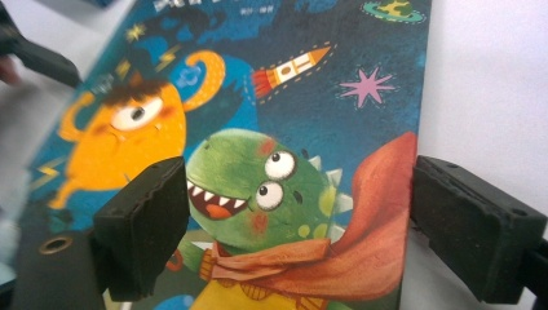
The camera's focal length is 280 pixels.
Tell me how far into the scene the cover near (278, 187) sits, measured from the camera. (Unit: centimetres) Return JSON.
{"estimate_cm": 9.9}
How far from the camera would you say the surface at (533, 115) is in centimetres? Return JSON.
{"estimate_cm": 10.7}
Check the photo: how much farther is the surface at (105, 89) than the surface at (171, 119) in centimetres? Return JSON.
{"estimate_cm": 3.3}
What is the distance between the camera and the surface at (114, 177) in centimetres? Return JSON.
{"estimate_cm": 13.7}
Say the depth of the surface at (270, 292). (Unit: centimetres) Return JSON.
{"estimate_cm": 8.4}
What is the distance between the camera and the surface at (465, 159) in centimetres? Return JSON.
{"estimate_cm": 10.7}
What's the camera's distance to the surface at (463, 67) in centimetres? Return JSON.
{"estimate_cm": 12.4}
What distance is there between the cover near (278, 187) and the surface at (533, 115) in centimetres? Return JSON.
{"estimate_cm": 10.2}
